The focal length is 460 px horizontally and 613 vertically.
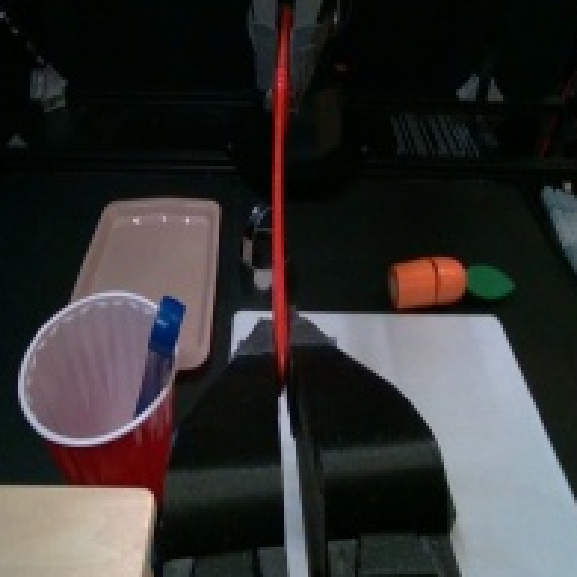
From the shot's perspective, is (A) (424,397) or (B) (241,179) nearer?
(A) (424,397)

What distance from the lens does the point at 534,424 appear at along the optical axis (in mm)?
403

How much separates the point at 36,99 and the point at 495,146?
75.7 cm

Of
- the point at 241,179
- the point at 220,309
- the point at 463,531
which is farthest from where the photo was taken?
the point at 241,179

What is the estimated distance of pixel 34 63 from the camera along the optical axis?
2.302ft

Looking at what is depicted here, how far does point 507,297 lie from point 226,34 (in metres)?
0.542

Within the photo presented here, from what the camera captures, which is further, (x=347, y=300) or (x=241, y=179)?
(x=241, y=179)

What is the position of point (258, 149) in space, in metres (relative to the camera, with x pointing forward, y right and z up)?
(0.656, -0.043, 0.152)

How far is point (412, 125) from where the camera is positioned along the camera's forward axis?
790 millimetres

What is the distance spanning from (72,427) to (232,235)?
29.8 centimetres

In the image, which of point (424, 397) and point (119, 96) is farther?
point (119, 96)

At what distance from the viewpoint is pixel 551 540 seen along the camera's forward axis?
339 millimetres

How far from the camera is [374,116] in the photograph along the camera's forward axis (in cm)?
79.8

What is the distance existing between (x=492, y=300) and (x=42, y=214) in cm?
55.7

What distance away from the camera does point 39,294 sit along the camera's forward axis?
0.480 meters

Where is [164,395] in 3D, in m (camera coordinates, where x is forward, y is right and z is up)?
(0.259, -0.071, -0.045)

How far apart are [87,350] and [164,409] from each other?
76mm

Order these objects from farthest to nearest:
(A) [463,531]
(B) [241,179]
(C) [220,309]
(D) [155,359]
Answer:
(B) [241,179] → (C) [220,309] → (A) [463,531] → (D) [155,359]

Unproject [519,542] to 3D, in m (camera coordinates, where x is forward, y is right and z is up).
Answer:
(0.335, 0.164, -0.135)

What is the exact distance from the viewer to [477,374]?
437mm

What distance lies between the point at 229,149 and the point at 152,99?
0.669ft

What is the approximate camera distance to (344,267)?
0.536m

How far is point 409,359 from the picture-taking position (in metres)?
0.446
